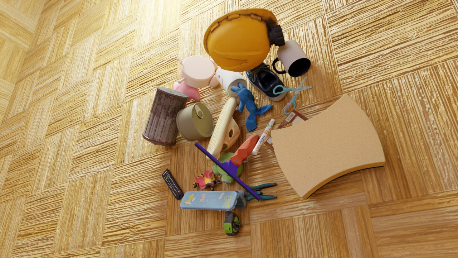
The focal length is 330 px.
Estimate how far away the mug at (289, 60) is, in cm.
108.4
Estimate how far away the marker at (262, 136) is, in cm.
102.8
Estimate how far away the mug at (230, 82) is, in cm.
120.0
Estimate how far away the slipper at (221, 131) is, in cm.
111.7
